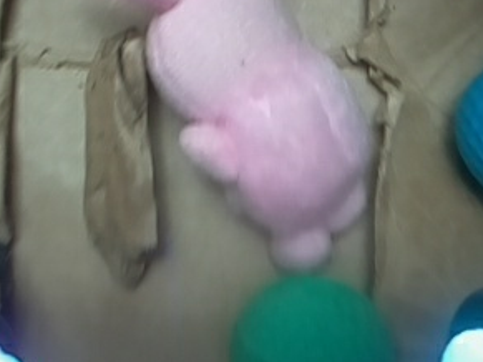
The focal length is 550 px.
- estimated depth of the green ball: 12.0 cm
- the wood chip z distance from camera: 13.4 cm
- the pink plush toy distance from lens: 11.9 cm
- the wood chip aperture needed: 1.7 cm
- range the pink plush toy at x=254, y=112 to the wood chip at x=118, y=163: 3.7 cm
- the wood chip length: 6.7 cm
